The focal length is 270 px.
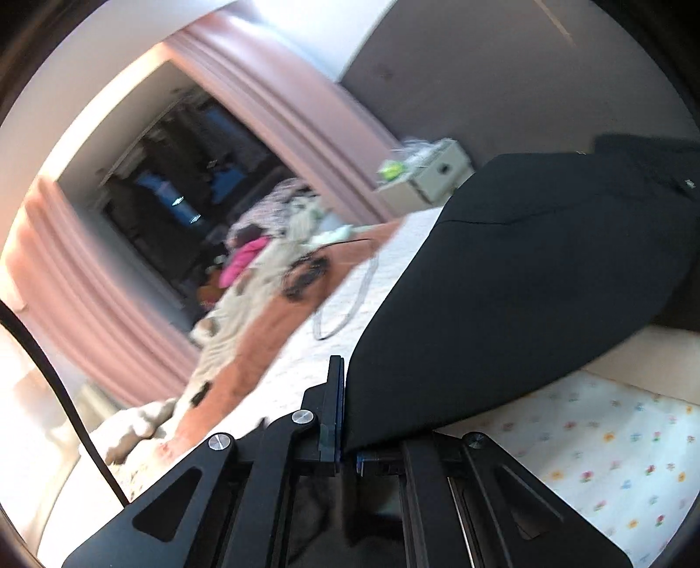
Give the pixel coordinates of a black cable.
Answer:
[65,402]

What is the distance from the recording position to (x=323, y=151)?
1355mm

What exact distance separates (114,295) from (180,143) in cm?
115.9

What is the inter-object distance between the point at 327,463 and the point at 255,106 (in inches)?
64.91

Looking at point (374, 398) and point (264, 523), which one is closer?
point (264, 523)

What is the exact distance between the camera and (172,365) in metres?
1.254

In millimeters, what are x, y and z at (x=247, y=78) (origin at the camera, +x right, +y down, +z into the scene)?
(-562, -1273, 1165)

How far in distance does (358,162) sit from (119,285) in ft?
4.942

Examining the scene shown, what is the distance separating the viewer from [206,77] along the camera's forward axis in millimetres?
1069

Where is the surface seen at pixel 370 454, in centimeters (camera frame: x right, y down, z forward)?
(0.8, 4.7, 7.1)

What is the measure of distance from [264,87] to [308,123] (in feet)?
1.234

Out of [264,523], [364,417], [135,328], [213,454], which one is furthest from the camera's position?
[135,328]

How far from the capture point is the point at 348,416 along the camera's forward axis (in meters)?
0.087

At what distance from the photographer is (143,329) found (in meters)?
1.190

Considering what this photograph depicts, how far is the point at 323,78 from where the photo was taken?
4.241ft

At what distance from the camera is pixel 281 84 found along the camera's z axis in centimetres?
123.5

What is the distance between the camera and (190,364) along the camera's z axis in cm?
129.0

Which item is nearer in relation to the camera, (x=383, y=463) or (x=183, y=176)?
(x=383, y=463)
